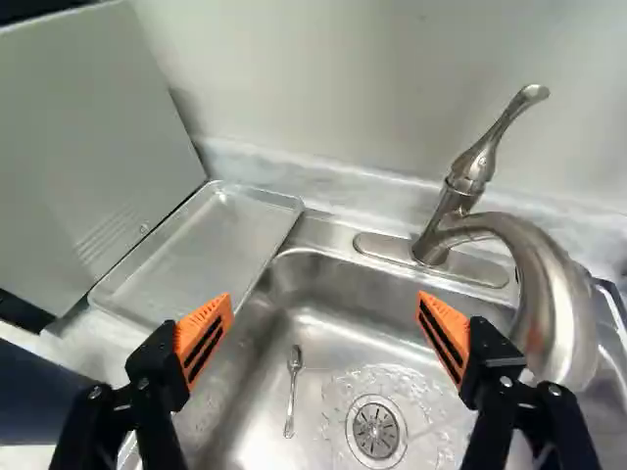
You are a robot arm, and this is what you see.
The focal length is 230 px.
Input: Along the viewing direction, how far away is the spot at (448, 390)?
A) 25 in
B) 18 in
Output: B
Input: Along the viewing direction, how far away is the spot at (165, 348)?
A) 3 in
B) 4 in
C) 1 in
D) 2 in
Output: B
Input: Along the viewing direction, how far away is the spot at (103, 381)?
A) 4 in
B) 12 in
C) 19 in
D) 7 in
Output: B
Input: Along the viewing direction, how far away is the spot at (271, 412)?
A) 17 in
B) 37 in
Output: A
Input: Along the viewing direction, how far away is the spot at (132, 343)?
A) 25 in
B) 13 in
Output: B
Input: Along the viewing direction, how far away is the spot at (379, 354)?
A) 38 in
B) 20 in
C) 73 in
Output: B
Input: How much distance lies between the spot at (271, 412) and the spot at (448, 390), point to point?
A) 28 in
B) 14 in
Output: B
